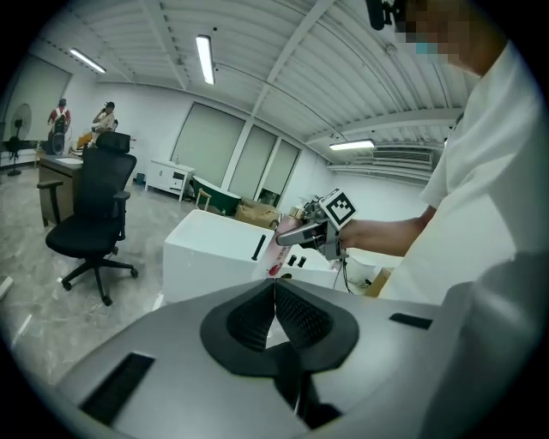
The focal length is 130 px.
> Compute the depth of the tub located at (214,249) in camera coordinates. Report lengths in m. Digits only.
0.80
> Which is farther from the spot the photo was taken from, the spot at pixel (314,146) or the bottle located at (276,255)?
spot at pixel (314,146)
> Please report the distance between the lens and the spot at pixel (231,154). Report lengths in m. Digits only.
3.20
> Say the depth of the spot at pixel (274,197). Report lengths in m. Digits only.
3.94
